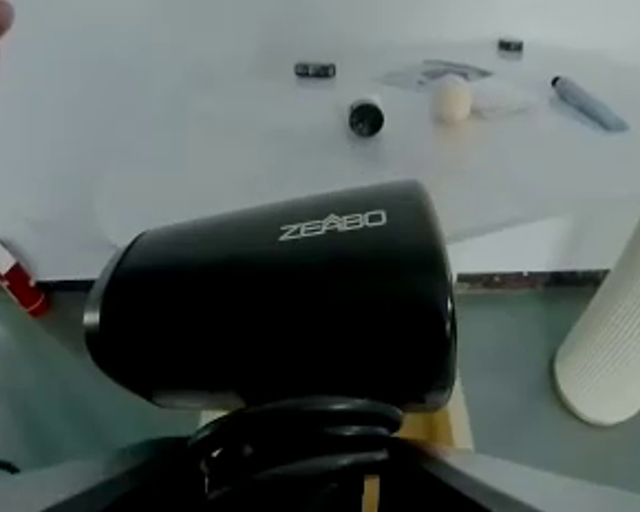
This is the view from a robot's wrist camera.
Input: depth from camera for point (160,82)
Output: 708mm
Input: Would you say point (268,171) lies more than 400mm from where the camera is?
Output: No
Input: Which of these is closer to the viewer: point (360,429) or point (91,107)?
Output: Point (360,429)
Input: Distance from camera: which is greater, point (568,312) or point (259,36)?
Output: Point (568,312)
Input: How far off is point (195,393) from whoever took this picture?
Output: 99mm
Input: Say how far point (360,429) is from point (195,393).
Output: 54mm
